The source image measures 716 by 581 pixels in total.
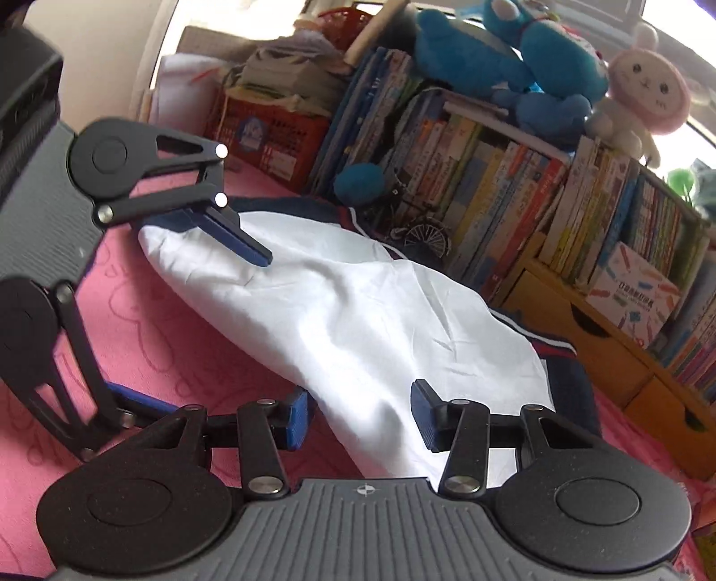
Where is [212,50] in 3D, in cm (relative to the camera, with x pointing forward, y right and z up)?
(53.7, -35.1, 59.2)

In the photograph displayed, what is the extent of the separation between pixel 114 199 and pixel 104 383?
0.08 meters

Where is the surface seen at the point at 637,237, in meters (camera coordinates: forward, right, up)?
(0.356, 0.390, 0.102)

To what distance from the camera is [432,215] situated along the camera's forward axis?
0.49 metres

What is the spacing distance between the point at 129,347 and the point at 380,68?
503mm

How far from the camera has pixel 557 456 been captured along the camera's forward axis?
61 millimetres

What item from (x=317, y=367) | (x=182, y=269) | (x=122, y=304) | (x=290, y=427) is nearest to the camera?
(x=290, y=427)

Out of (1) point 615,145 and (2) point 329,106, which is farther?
(2) point 329,106

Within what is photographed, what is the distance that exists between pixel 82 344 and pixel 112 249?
19.4cm

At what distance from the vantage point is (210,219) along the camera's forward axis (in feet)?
0.52

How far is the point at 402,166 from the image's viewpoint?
490mm

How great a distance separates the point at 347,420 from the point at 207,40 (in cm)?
83.2

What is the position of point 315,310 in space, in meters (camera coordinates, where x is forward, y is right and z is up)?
(0.168, -0.025, -0.001)

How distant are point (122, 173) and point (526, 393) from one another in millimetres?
287

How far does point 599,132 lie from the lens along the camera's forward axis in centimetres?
35.4

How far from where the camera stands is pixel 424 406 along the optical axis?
0.381 feet

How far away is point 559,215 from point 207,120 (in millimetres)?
761

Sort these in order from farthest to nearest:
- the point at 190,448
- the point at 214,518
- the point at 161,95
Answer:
the point at 161,95 → the point at 190,448 → the point at 214,518

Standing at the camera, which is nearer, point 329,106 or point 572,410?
point 572,410

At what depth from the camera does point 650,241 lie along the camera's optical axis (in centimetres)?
34.5

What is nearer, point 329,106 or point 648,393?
point 648,393

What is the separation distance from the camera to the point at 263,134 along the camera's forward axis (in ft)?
1.85

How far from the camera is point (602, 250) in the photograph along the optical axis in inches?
15.36
